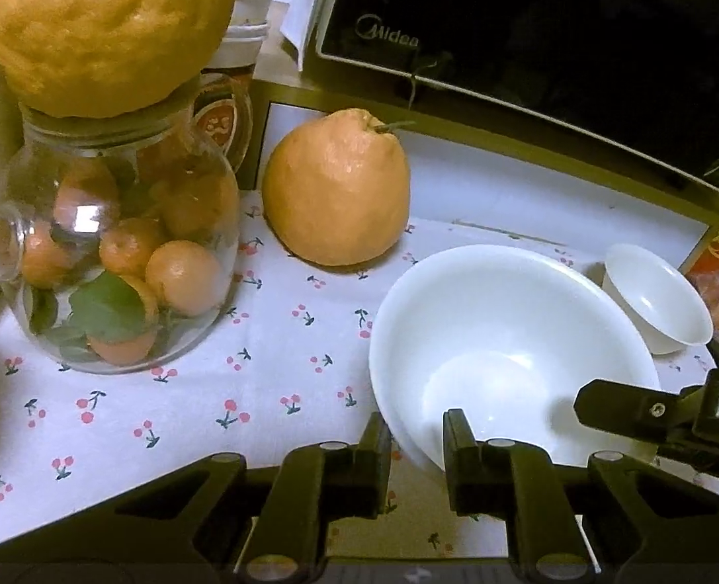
distance camera to point (276, 182) - 293 millimeters
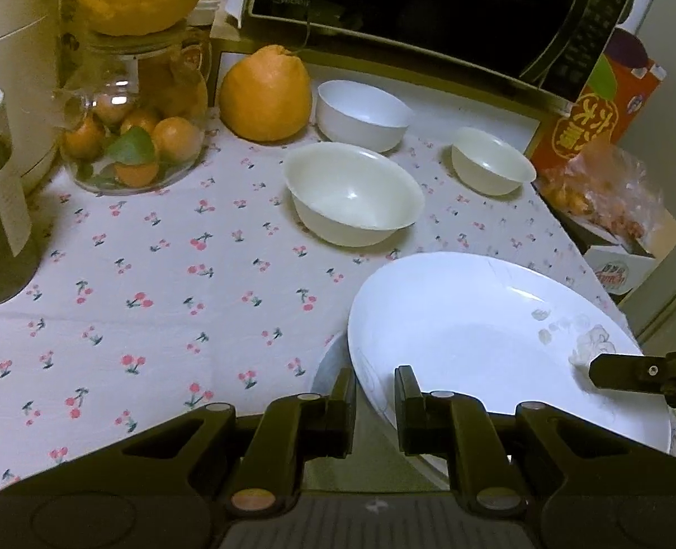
distance camera to point (192, 372) - 217 millimeters
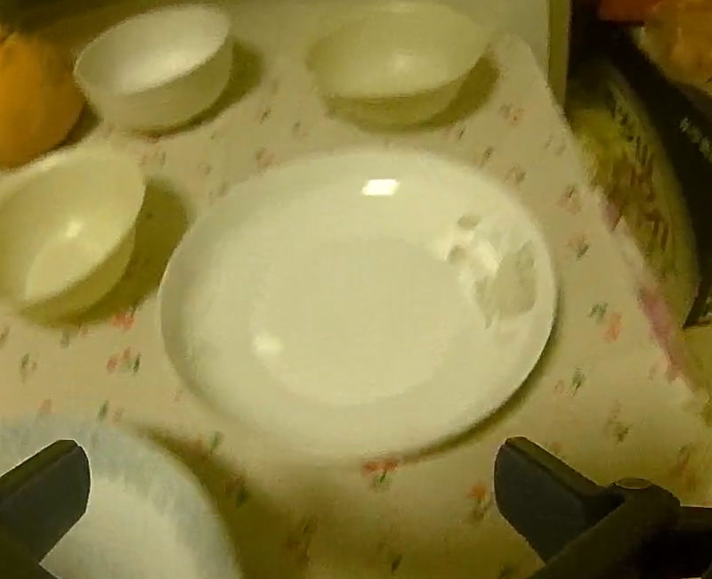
distance camera to point (126, 377) - 296 millimeters
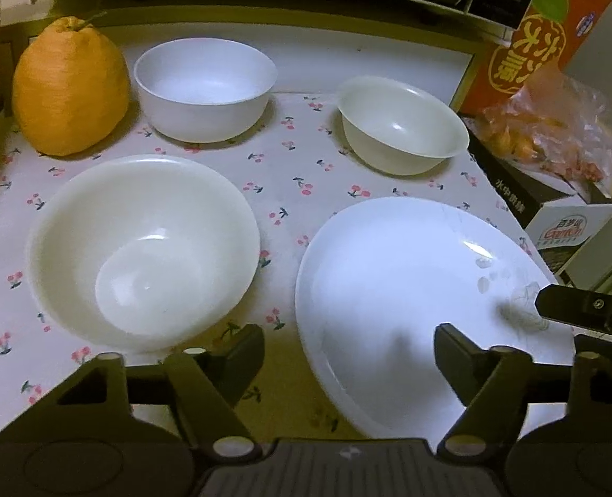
distance camera to point (137, 146) - 268 millimeters
